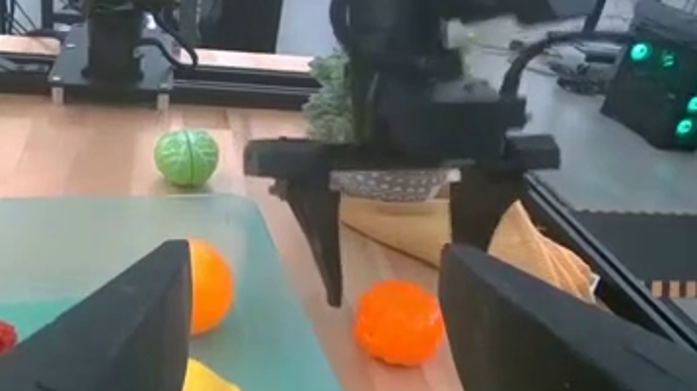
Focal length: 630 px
Question: Can you tell how far the surface at 538,104 is from the camera?
Answer: 3641mm from the camera.

Question: I need the actual distance from the surface at 520,319 to the surface at 538,104, not the on-screen one.
Answer: Looks like 3732mm.

Question: If I'm looking through this camera, how far away is the surface at 550,271?
Answer: I'd estimate 450mm.

Question: Which one is more distant from the lens: the surface at 402,183 or the surface at 622,152?
Answer: I'd go with the surface at 622,152.

